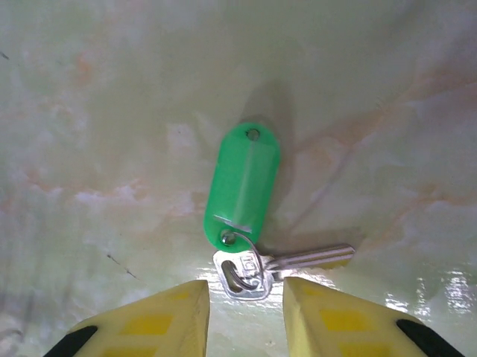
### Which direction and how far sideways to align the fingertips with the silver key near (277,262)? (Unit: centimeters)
Right 1.2 centimeters

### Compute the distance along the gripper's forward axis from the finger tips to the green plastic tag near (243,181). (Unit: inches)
About 1.0 inches

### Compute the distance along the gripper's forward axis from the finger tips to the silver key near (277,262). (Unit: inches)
About 0.7 inches

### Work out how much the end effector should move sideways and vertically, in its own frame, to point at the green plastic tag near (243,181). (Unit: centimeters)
Left 0.1 centimeters and up 2.8 centimeters

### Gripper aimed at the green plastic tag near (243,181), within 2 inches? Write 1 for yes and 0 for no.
1

